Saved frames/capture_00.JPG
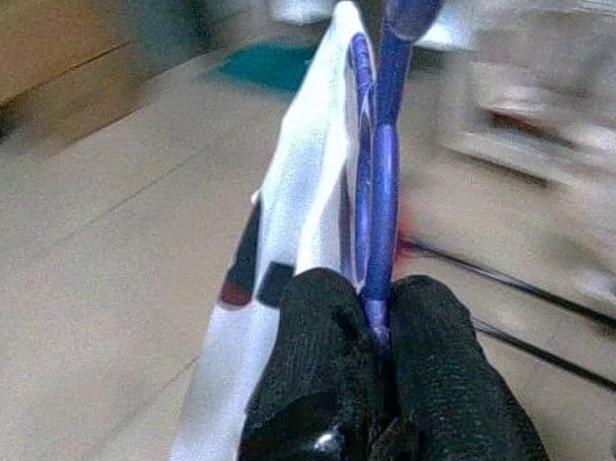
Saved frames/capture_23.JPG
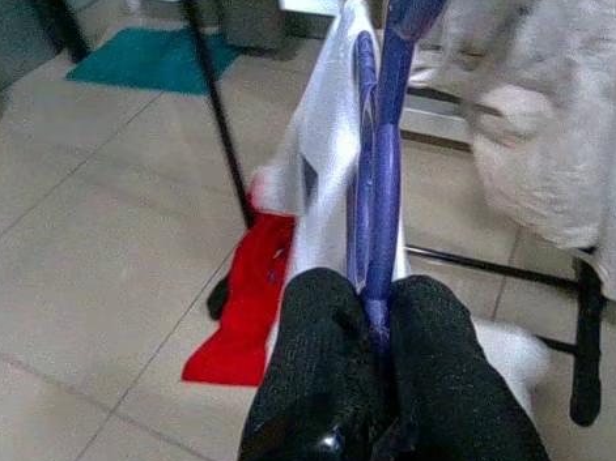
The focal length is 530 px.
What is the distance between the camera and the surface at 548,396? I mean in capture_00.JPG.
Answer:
That's 84.0 cm.
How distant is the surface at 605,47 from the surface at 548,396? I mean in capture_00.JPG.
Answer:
Just about 56.0 cm.
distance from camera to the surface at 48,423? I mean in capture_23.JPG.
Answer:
Close to 87.6 cm.
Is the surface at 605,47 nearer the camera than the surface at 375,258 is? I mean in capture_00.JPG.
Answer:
No.
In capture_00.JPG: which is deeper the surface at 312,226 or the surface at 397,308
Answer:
The surface at 312,226 sits farther back.
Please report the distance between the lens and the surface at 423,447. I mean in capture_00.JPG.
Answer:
Approximately 5.9 cm.
